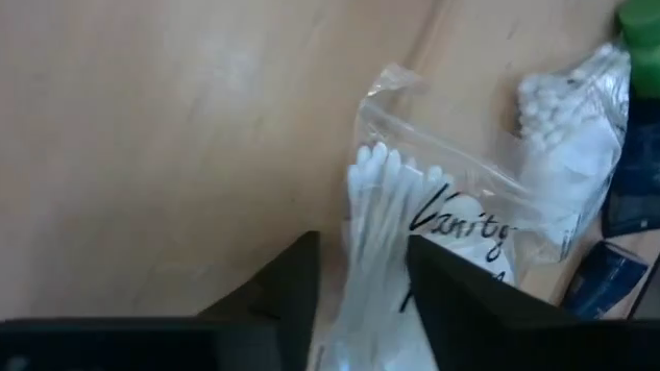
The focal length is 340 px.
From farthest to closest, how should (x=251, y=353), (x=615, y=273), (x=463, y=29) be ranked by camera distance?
1. (x=615, y=273)
2. (x=463, y=29)
3. (x=251, y=353)

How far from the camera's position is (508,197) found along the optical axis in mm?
128

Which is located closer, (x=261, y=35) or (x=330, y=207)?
(x=261, y=35)

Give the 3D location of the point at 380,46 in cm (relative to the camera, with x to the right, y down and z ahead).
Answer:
(1.4, -4.0, 9.7)

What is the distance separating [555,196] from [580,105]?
0.04 metres

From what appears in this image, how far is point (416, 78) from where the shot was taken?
0.341ft

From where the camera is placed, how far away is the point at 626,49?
0.517ft

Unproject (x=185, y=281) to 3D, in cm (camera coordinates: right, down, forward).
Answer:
(-3.8, 2.5, 8.8)

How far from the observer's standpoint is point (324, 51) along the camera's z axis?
0.09 meters

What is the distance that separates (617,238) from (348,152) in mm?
255

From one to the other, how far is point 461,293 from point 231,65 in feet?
0.23

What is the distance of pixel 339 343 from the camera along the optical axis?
0.348 ft

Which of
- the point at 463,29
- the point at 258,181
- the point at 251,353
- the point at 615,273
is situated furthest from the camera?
the point at 615,273

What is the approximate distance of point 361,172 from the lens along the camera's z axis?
0.10 metres

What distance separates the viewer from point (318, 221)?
0.342ft

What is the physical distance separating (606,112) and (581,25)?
0.04 meters

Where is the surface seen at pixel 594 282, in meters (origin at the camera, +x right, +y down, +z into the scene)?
(0.167, 0.061, 0.208)

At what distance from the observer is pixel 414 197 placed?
0.10m

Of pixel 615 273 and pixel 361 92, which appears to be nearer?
pixel 361 92

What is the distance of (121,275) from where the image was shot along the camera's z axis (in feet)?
0.26

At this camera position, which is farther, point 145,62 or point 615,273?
point 615,273

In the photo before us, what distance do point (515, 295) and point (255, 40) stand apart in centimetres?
7.9

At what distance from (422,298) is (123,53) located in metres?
0.09
